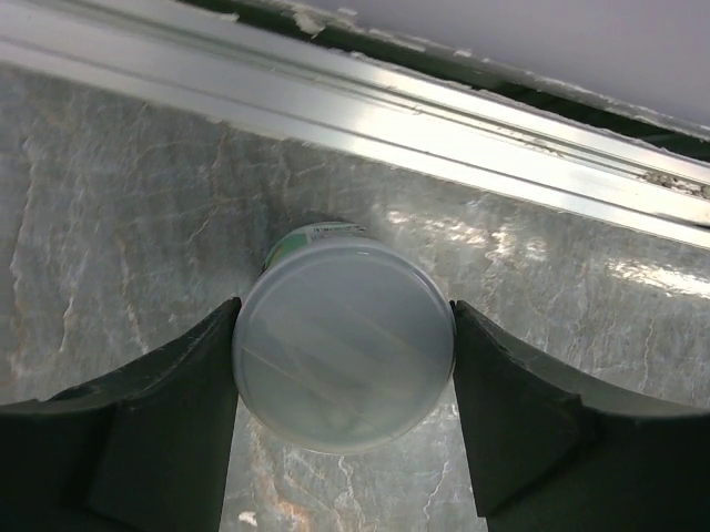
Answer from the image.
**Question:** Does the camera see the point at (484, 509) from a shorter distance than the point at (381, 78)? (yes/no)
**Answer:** Yes

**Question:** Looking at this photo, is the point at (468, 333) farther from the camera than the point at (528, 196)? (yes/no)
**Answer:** No

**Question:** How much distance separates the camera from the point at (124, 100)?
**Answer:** 17.0 cm

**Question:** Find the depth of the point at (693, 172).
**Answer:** 25.9 cm

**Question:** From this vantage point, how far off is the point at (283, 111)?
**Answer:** 18.4 cm

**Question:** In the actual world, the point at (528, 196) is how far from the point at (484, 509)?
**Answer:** 13.8 cm

